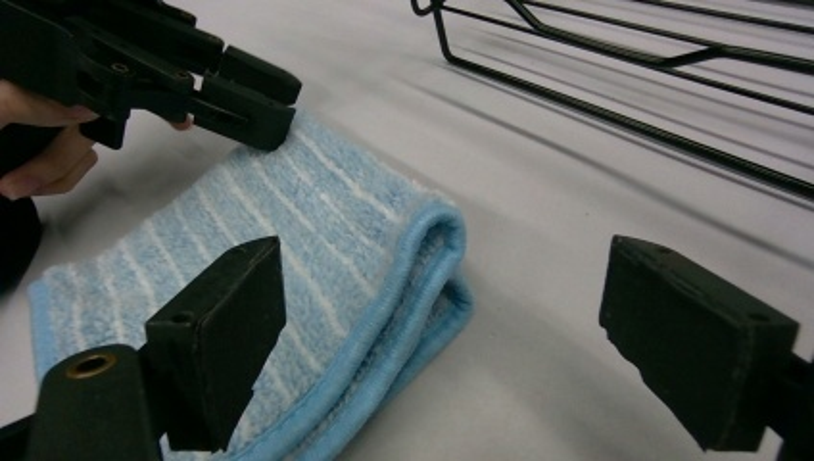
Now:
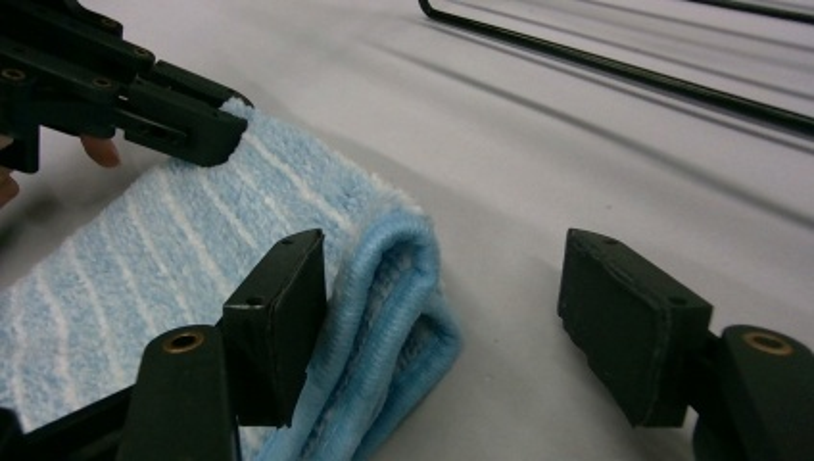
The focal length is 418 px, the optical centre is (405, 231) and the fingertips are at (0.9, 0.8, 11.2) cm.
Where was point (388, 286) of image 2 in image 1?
[427, 257]
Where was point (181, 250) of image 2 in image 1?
[253, 231]
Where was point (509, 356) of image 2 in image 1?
[508, 320]
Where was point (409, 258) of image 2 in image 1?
[442, 238]
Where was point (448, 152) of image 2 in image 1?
[463, 169]
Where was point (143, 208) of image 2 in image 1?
[214, 197]
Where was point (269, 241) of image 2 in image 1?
[325, 227]
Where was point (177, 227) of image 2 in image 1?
[248, 213]
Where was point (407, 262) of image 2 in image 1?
[441, 241]
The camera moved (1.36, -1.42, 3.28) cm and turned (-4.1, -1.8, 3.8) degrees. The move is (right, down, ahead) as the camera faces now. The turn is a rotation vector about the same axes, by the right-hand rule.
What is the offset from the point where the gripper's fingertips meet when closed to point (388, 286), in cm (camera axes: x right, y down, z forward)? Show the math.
Same point in image 1: (427, 257)
Lens distortion: small
Without the rotation = (427, 257) rotated by (4.1, 1.8, -3.8) degrees = (441, 225)
Parallax in y = 225 - 286 = -61 px
Pixels from centre = 225 - 231 = -6 px
Depth = (focal length · move down - pixels from centre · move ahead) / parallax = (418 · (-1.42) - (-6) · 3.28) / (-61) = (-593.56 - (-19.68)) / (-61) = -573.88 / (-61) = 9.4 cm
Right of the camera = (x - centre x) · depth / focal length = (388 - 405) · 9.4 / 418 = -0.4 cm
Down from the camera = (y - centre y) · depth / focal length = (286 - 231) · 9.4 / 418 = 1.2 cm
Offset = (right, down, depth) - fingertips = (-0.4, 1.2, 9.4) - (0.9, 0.8, 11.2) = (-1.3, 0.4, -1.8) cm
Would closing now pinch that exact spot? yes
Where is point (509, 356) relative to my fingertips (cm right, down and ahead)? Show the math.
Same point in image 1: (508, 320)
Lens distortion: small
Without the rotation = (508, 320) rotated by (4.1, 1.8, -3.8) degrees = (525, 282)
Parallax in y = 282 - 356 = -74 px
Pixels from centre = 282 - 231 = 51 px
Depth = (focal length · move down - pixels from centre · move ahead) / parallax = (418 · (-1.42) - 51 · 3.28) / (-74) = (-593.56 - 167.28) / (-74) = -760.84 / (-74) = 10.3 cm
Right of the camera = (x - centre x) · depth / focal length = (509 - 405) · 10.3 / 418 = 2.6 cm
Down from the camera = (y - centre y) · depth / focal length = (356 - 231) · 10.3 / 418 = 3.1 cm
Offset = (right, down, depth) - fingertips = (2.6, 3.1, 10.3) - (0.9, 0.8, 11.2) = (1.7, 2.3, -0.9) cm
Would closing now pinch that exact spot? no
